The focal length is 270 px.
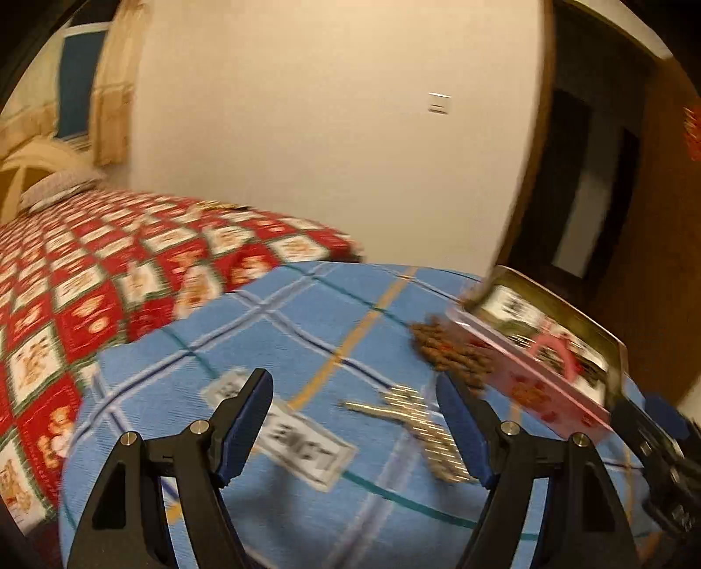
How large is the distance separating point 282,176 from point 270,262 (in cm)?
121.5

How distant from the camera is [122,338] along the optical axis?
174 mm

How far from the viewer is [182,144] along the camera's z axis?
1.417 m

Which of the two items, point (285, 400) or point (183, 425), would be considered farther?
point (285, 400)

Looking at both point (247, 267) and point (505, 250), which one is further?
point (505, 250)

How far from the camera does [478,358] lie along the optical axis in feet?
0.641

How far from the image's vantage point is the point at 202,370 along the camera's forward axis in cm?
15.6

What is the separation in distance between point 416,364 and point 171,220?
20.06 inches

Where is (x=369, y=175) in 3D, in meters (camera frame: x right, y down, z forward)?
(0.081, -0.606, 1.198)

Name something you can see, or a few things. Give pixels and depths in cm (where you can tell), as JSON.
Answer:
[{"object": "gold chain", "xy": [421, 425]}, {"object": "box", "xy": [539, 377], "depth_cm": 16.9}, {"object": "beads", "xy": [443, 346], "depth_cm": 21.0}]

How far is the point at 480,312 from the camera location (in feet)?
0.939

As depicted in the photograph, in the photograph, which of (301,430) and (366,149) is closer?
(301,430)

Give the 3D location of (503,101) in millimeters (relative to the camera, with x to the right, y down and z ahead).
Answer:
(655, -875, 796)

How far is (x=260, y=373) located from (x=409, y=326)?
171 mm

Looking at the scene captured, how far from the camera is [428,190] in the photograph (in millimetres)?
1142

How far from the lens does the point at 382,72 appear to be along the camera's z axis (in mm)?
905

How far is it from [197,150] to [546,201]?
308.3 cm

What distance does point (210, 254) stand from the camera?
30.8 centimetres
